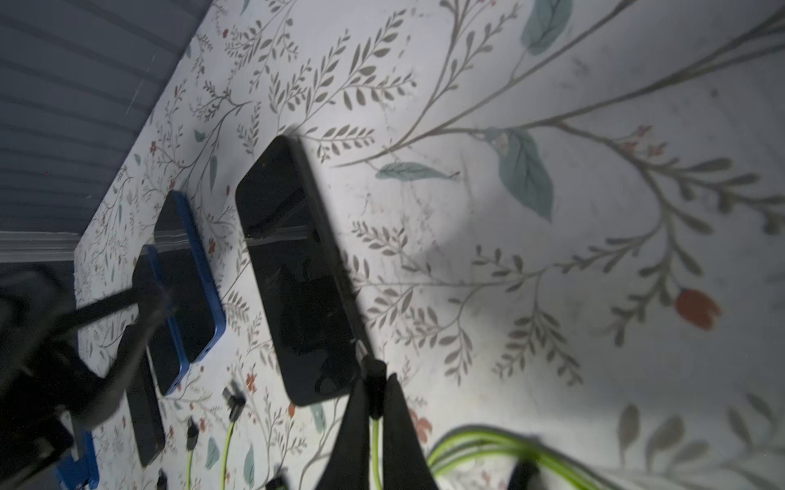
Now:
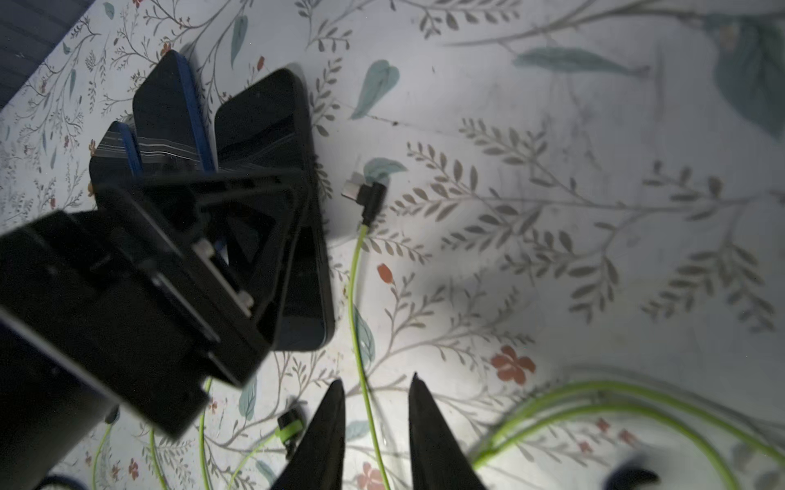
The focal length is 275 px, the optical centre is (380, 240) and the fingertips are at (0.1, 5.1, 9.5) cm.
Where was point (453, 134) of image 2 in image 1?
[349, 234]
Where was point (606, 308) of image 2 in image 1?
[468, 370]
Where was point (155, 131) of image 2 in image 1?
[171, 245]
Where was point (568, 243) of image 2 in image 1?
[434, 317]
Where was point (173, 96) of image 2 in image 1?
[178, 223]
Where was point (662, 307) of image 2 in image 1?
[504, 367]
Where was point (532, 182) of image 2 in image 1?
[403, 268]
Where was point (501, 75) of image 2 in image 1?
[370, 186]
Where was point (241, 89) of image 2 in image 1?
[218, 209]
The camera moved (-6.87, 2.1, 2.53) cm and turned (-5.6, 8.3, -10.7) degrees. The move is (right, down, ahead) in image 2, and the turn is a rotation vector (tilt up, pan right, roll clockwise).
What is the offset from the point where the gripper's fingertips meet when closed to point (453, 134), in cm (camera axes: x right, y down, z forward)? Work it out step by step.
In image 1: (349, 234)
Lens distortion: small
Corrected for the turn = (349, 234) rotated by (5.6, -8.3, 10.7) degrees = (312, 197)
Disparity in x = 312 − 453 = -141 px
Pixels from centre = 312 − 380 = -68 px
Depth = (focal length × move right − pixels from centre × move ahead) / disparity = (275 × (-6.87) − (-68) × 2.53) / (-141) = (-1889.25 − (-172.04)) / (-141) = -1717.21 / (-141) = 12.2 cm
Right of the camera ≈ 3.3 cm
Down from the camera ≈ -4.4 cm
Offset = (right, down, depth) − fingertips = (3.3, -4.4, 12.2) − (0.1, 5.1, 9.5) = (3.2, -9.5, 2.7) cm
Between the fingers? no
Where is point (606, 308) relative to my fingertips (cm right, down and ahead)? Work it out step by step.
In image 1: (468, 370)
Lens distortion: small
Corrected for the turn = (468, 370) rotated by (5.6, -8.3, 10.7) degrees = (402, 345)
Disparity in x = 402 − 606 = -204 px
Pixels from centre = 402 − 380 = 22 px
Depth = (focal length × move right − pixels from centre × move ahead) / disparity = (275 × (-6.87) − 22 × 2.53) / (-204) = (-1889.25 − 55.66) / (-204) = -1944.91 / (-204) = 9.5 cm
Right of the camera ≈ 7.9 cm
Down from the camera ≈ 2.2 cm
Offset = (right, down, depth) − fingertips = (7.9, 2.2, 9.5) − (0.1, 5.1, 9.5) = (7.8, -2.9, 0.0) cm
Between the fingers? no
